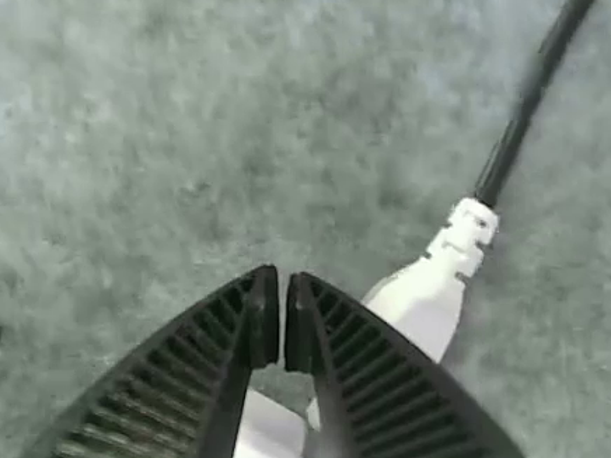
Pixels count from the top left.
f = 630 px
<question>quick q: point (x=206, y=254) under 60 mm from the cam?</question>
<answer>No.</answer>
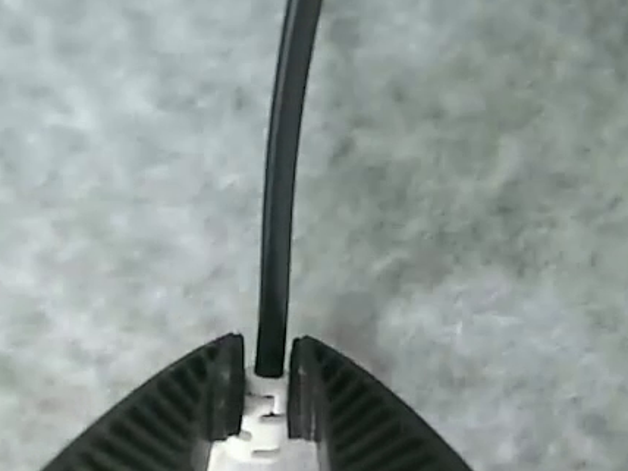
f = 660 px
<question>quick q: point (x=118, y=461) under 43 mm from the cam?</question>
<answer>No.</answer>
